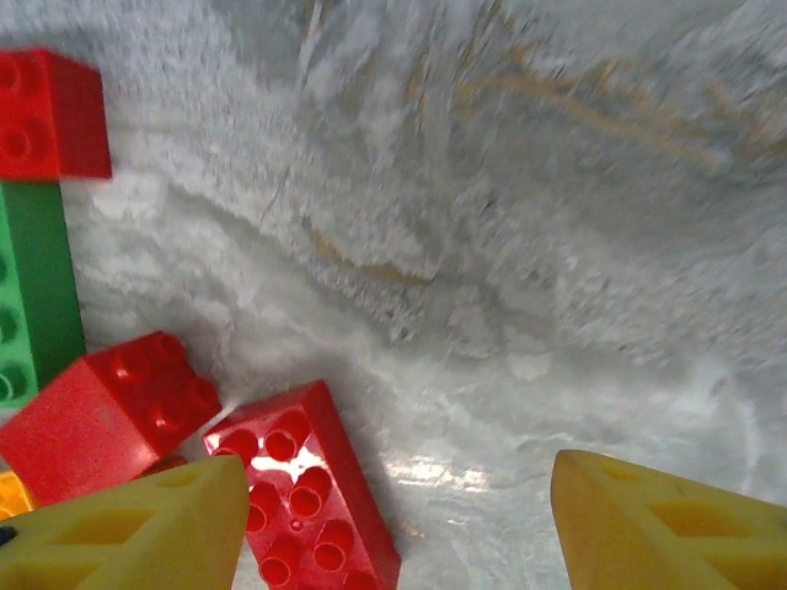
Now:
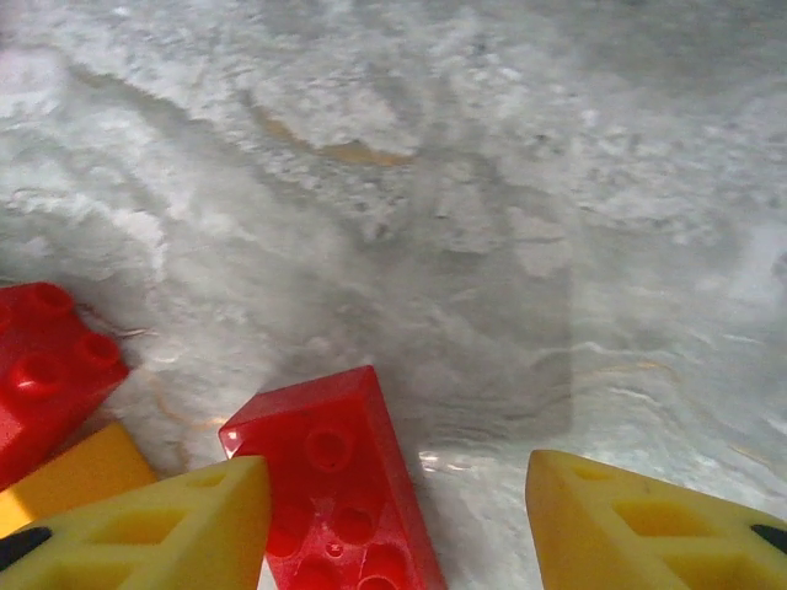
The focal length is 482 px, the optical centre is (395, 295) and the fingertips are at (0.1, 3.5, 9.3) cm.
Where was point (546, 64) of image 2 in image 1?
[542, 219]
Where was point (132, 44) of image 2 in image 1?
[220, 174]
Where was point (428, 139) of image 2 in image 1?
[445, 267]
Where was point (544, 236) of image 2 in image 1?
[531, 349]
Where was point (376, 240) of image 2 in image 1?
[399, 340]
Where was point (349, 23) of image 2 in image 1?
[391, 174]
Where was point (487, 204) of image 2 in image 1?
[488, 321]
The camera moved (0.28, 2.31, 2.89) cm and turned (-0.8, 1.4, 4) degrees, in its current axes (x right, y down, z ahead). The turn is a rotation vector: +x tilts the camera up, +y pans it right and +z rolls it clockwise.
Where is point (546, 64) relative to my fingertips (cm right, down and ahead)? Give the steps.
Same point in image 1: (542, 219)
Lens distortion: small
With the camera's turn undone = (542, 219) rotated by (0.8, -1.4, -4) degrees = (524, 203)
Shift in y = 203 - 64 = 139 px
Pixels from centre = 203 - 295 = -92 px
Depth = (focal length * move down - pixels from centre * move ahead) / shift = (482 * 2.31 - (-92) * 2.89) / 139 = (1113.42 - (-265.88)) / 139 = 1379.3 / 139 = 9.9 cm
Right of the camera = (x - centre x) * depth / focal length = (546 - 395) * 9.9 / 482 = 3.1 cm
Down from the camera = (y - centre y) * depth / focal length = (64 - 295) * 9.9 / 482 = -4.7 cm
From the fingertips = (right, down, depth) - fingertips = (3.1, -4.7, 9.9) - (0.1, 3.5, 9.3) = (3.0, -8.2, 0.6) cm
Between the fingers? no
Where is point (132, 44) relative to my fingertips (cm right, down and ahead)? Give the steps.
Same point in image 1: (220, 174)
Lens distortion: small
With the camera's turn undone = (220, 174) rotated by (0.8, -1.4, -4) degrees = (198, 179)
Shift in y = 179 - 44 = 135 px
Pixels from centre = 179 - 295 = -116 px
Depth = (focal length * move down - pixels from centre * move ahead) / shift = (482 * 2.31 - (-116) * 2.89) / 135 = (1113.42 - (-335.24)) / 135 = 1448.66 / 135 = 10.7 cm
Right of the camera = (x - centre x) * depth / focal length = (132 - 395) * 10.7 / 482 = -5.8 cm
Down from the camera = (y - centre y) * depth / focal length = (44 - 295) * 10.7 / 482 = -5.6 cm
From the fingertips = (right, down, depth) - fingertips = (-5.8, -5.6, 10.7) - (0.1, 3.5, 9.3) = (-5.9, -9.1, 1.4) cm
Between the fingers? no
